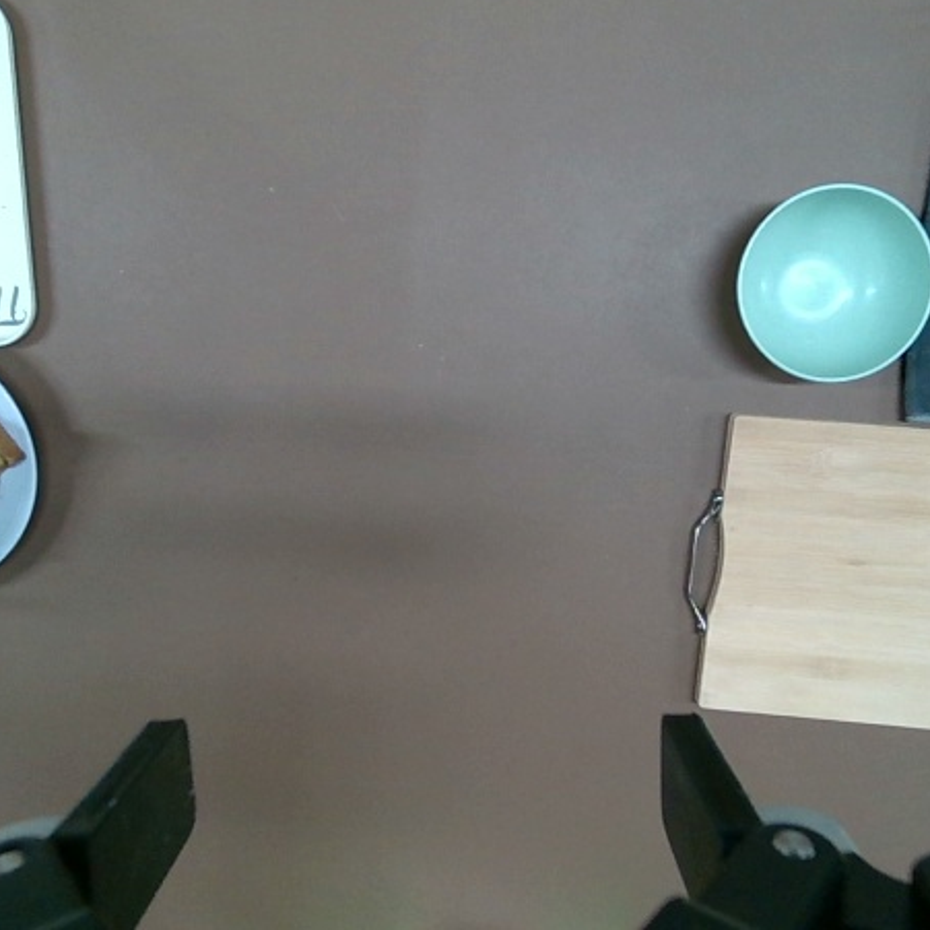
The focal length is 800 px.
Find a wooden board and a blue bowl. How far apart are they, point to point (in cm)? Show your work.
Wooden board: at (873, 599), depth ≈ 61.4 cm
Blue bowl: at (836, 275), depth ≈ 57.7 cm
Gap in the image plane ≈ 24.7 cm
Depth gap = 61.4 - 57.7 = 3.7 cm
Total distance = √(gap in the image plane² + depth gap²) = √(24.7² + 3.7²) = 25.0 cm
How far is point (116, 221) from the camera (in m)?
0.62
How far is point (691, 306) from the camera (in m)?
0.60
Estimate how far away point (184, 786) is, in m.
0.14
